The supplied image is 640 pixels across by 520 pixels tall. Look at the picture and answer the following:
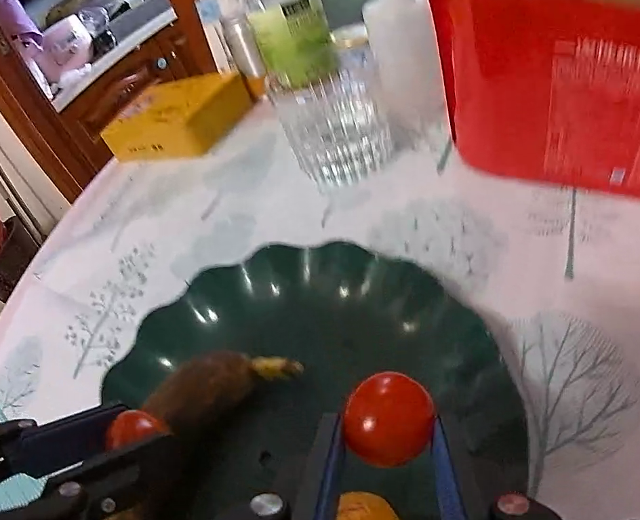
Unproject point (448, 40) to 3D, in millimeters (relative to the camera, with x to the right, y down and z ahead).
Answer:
(68, -131, 210)

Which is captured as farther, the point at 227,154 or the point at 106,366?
the point at 227,154

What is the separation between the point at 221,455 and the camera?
0.654 feet

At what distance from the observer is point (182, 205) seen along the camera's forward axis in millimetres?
370

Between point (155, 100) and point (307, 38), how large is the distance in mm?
219

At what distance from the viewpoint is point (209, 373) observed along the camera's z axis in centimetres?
20.2

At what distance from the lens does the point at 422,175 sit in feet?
0.974

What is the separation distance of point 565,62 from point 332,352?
20.1 cm

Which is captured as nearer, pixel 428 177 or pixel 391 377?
pixel 391 377

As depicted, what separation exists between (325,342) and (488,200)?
14.6 cm

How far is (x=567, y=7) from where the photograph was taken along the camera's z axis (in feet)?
0.474

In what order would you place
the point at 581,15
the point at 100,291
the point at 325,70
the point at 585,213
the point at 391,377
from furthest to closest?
the point at 325,70
the point at 100,291
the point at 585,213
the point at 581,15
the point at 391,377

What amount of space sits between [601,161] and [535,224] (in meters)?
0.063

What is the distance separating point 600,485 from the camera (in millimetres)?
135

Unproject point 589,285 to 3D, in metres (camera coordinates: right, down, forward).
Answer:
(0.153, 0.010, 0.201)

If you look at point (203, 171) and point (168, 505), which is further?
point (203, 171)

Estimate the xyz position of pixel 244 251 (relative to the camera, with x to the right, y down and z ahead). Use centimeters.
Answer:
(-5.6, -0.7, 30.2)

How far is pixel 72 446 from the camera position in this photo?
0.423 ft

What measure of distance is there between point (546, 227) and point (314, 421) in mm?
184

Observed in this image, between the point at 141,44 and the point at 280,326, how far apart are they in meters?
1.416

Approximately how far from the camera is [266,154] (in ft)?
1.241

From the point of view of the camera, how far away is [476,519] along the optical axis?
2.63 inches

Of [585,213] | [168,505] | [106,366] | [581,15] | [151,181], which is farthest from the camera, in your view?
[151,181]
